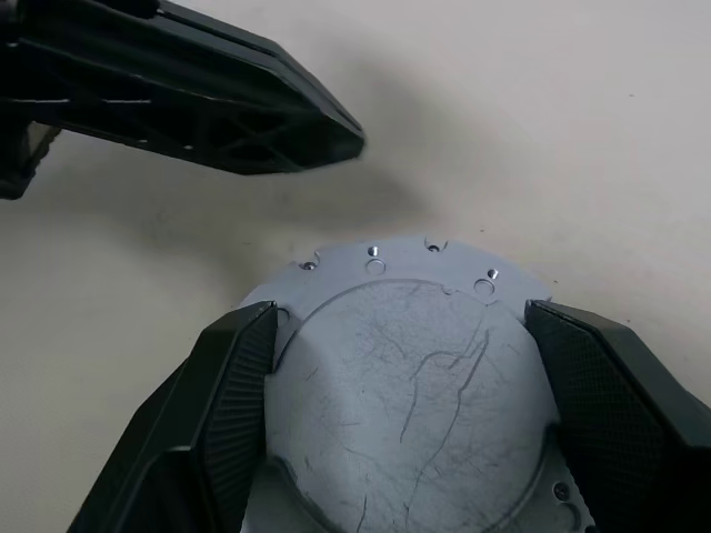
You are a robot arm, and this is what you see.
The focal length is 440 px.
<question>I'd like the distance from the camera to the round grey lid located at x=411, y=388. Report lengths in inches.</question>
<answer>Close to 3.4 in.</answer>
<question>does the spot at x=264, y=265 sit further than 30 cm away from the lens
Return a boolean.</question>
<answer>False</answer>
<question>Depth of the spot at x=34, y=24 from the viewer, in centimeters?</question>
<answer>About 7.7 cm from the camera.</answer>
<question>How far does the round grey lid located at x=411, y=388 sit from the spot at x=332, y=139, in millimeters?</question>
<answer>About 60 mm apart.</answer>
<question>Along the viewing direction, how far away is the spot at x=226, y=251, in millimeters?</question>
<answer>153 mm.</answer>
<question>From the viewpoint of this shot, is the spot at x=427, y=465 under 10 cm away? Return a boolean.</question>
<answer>True</answer>
